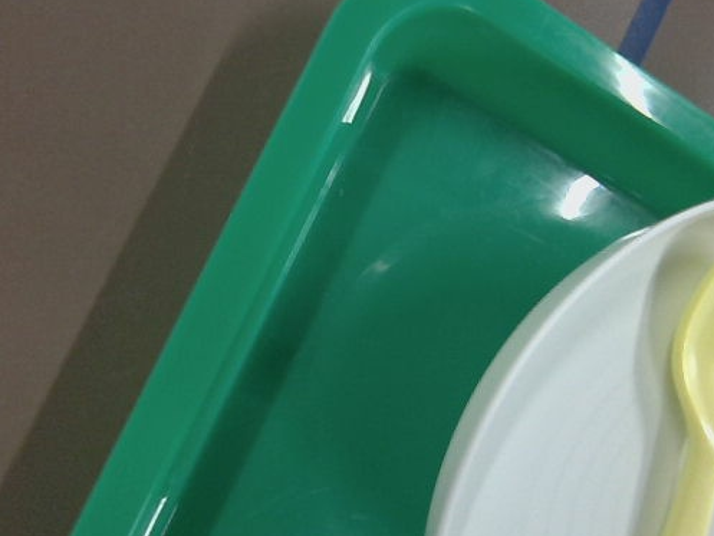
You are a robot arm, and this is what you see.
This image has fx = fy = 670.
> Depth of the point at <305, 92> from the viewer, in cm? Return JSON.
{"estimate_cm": 16.4}
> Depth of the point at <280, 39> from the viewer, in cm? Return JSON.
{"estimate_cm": 19.3}
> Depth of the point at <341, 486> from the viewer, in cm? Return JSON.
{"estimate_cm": 20.5}
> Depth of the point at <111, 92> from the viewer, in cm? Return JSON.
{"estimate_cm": 18.3}
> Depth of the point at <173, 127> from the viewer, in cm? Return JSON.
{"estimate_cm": 18.8}
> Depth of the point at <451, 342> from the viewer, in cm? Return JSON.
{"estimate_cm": 21.0}
